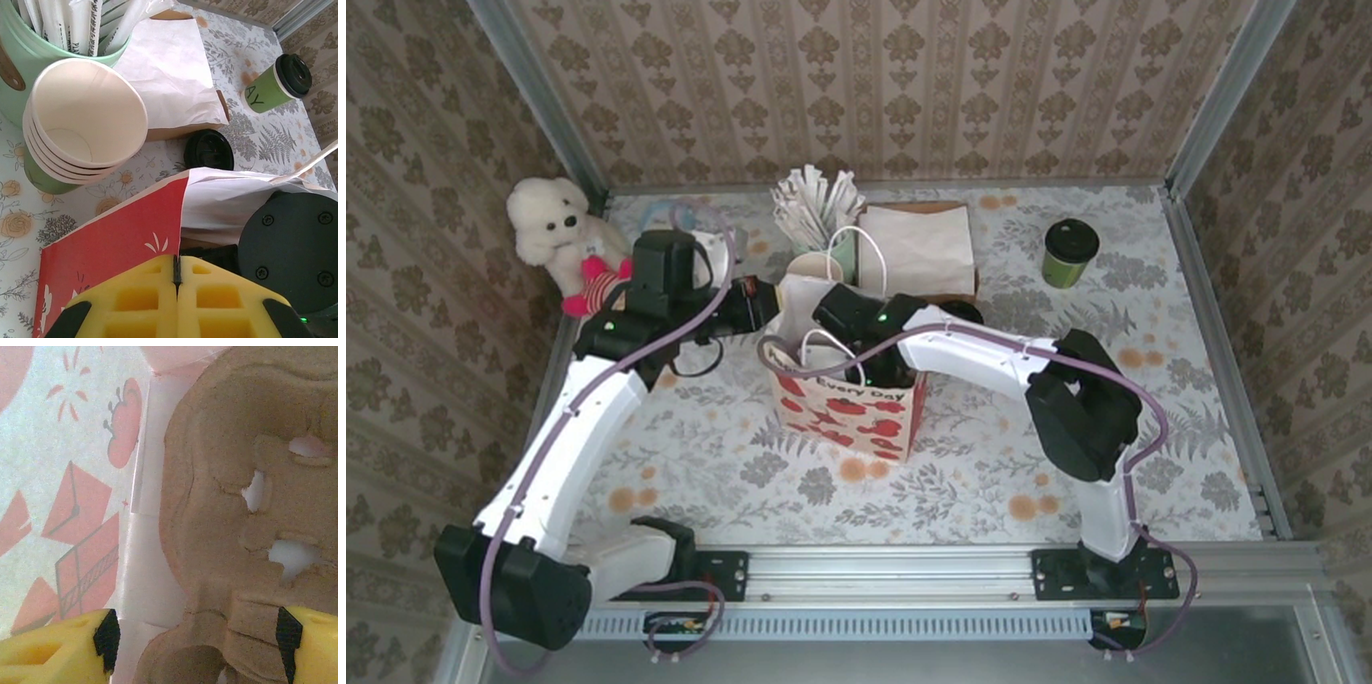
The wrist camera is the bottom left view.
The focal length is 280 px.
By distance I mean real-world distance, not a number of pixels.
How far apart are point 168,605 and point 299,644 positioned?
0.304ft

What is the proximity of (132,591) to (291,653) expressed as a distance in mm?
98

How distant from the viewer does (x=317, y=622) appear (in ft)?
0.25

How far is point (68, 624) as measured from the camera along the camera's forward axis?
0.08m

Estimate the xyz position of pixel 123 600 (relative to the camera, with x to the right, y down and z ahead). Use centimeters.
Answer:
(-2.5, 4.8, 16.0)

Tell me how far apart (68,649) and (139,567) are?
9.0 cm

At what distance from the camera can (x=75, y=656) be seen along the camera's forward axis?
66 mm

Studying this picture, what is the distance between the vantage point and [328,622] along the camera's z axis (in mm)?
73

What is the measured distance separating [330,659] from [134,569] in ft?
0.37

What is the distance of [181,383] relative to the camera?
140 millimetres

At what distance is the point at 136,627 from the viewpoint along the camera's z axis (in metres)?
0.16

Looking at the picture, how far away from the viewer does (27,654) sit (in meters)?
0.07

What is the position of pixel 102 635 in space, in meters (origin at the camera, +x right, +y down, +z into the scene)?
(-0.019, 0.034, 0.081)

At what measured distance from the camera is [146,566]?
15.7cm

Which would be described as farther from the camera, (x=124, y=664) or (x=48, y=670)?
(x=124, y=664)

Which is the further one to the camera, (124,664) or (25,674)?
(124,664)

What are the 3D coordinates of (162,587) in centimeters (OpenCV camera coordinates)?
(-0.3, 4.0, 15.7)

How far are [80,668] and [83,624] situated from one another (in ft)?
0.05

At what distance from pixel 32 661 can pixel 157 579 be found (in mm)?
88

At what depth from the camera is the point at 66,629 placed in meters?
0.08
